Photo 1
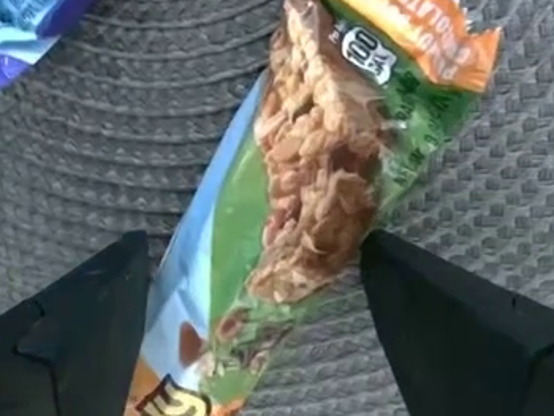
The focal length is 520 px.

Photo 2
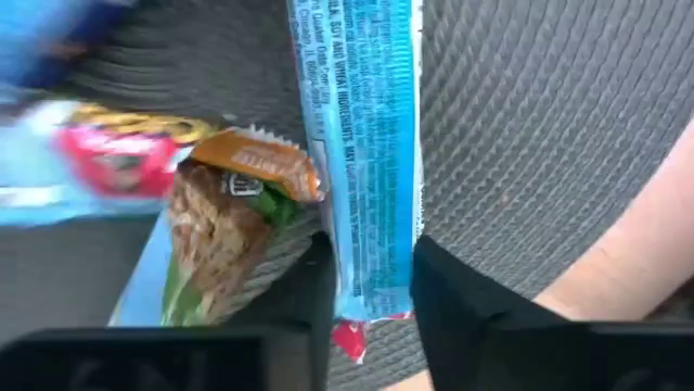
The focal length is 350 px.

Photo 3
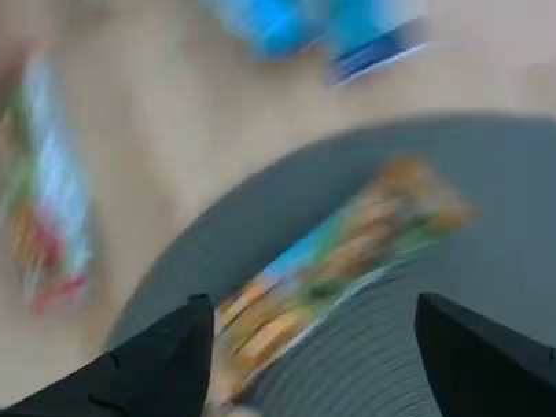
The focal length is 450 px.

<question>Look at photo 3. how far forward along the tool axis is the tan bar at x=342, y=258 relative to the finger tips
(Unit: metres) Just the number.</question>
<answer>0.090</answer>
